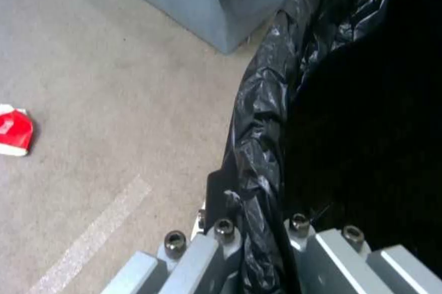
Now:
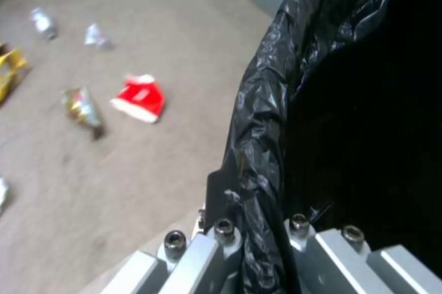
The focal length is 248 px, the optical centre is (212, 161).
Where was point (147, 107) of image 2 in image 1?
[14, 140]
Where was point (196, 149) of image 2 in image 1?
[74, 177]
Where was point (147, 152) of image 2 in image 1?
[17, 194]
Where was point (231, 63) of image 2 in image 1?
[114, 69]
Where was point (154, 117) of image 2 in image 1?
[24, 150]
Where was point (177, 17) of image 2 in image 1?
[53, 23]
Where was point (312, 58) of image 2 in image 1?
moved
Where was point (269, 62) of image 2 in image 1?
moved
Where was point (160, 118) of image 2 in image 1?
[31, 150]
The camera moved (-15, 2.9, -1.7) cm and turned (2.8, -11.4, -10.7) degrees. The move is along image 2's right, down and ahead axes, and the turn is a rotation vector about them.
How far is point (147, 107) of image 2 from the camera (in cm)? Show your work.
Match in image 1: (14, 140)
Lens distortion: small, but non-square pixels can throw off triangulation
Depth by eye ≈ 65.8 cm
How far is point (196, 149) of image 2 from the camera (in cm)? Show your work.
Match in image 1: (74, 177)
Lens distortion: small
Corrected for the turn = (74, 177) rotated by (-2.8, 11.4, 10.7) degrees = (131, 168)
Shift in x = 131 - 196 = -65 px
Pixels from centre = 131 - 212 = -81 px
Depth = (focal length * move right - pixels from centre * move ahead) / shift = (248 * (-15) - (-81) * (-1.7)) / (-65) = (-3720 - 137.7) / (-65) = -3857.7 / (-65) = 59.3 cm
